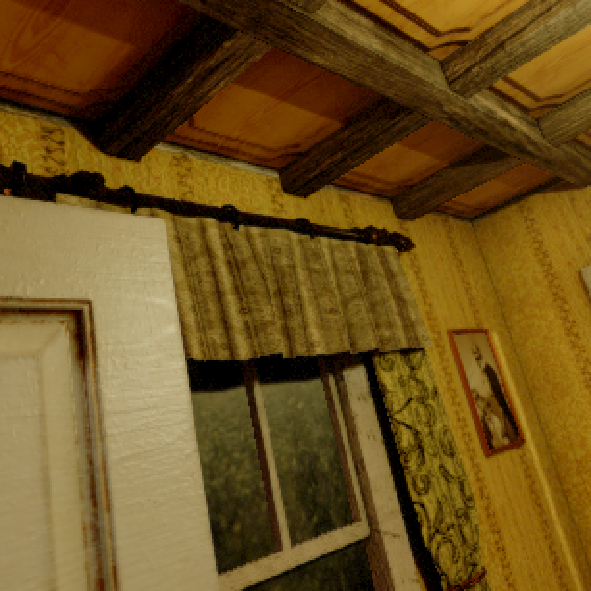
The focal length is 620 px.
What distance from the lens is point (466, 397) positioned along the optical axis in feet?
10.3

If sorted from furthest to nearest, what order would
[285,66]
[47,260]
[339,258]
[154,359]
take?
[339,258]
[285,66]
[154,359]
[47,260]

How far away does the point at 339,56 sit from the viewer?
1.78m

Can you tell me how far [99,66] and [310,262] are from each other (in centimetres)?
103

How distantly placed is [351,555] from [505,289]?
79.5 inches

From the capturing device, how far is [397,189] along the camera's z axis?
3.20 meters

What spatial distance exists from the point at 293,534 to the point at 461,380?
4.33 feet

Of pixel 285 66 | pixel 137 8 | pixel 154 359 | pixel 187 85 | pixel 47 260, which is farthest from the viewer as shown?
pixel 285 66

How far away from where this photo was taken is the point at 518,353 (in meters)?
3.71

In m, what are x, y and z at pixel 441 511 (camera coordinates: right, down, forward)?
(0.58, 0.82, 2.48)

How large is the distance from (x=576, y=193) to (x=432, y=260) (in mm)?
969

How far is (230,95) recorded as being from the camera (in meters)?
2.07

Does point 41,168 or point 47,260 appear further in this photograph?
point 41,168

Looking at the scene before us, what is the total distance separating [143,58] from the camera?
1.80 meters

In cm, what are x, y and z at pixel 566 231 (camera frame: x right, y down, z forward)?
(160, -39, 350)

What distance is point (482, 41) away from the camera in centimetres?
201

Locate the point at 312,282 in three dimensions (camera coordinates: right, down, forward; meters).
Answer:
(0.07, -0.07, 2.35)

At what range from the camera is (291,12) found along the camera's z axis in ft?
5.09

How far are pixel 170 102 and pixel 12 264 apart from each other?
1179mm

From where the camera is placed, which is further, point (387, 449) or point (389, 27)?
point (387, 449)

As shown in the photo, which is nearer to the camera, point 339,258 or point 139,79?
point 139,79

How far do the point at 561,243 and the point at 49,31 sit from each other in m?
2.96

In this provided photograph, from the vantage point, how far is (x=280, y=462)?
2.30 m
